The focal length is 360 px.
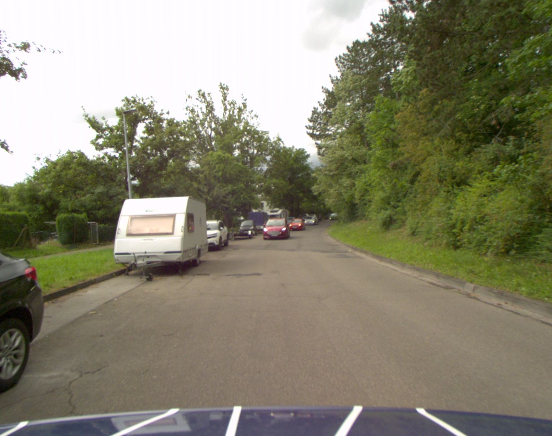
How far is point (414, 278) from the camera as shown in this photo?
9843mm

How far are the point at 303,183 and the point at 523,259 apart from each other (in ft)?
189

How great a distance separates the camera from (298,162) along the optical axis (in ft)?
220

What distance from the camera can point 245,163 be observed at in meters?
49.3

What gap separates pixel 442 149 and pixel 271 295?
1056cm

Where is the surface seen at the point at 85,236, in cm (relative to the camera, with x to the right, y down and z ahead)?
(-1498, 141, 2636)

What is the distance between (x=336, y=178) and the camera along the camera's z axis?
37.6 metres

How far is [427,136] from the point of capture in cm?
1630

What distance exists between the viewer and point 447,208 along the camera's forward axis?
11.9 metres

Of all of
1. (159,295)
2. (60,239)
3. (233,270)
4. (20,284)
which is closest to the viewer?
(20,284)

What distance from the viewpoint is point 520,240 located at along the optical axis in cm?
774

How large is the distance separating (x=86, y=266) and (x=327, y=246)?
14.4m

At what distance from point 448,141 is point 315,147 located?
20.3m

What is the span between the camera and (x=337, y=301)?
25.5 ft

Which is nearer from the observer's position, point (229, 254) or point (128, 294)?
point (128, 294)

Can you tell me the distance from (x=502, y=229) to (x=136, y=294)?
8.37m

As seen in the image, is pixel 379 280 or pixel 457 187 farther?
pixel 457 187

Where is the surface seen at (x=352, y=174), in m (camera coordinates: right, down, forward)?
(6.79, -3.92, 33.88)

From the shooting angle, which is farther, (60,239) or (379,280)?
(60,239)

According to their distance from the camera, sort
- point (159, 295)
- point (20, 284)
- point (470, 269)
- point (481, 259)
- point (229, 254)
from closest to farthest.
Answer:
point (20, 284)
point (159, 295)
point (470, 269)
point (481, 259)
point (229, 254)

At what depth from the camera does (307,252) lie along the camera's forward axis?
1858cm

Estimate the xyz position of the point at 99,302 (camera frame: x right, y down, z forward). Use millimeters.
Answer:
(-3959, 1881, 7501)

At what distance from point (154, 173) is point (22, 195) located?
2099cm
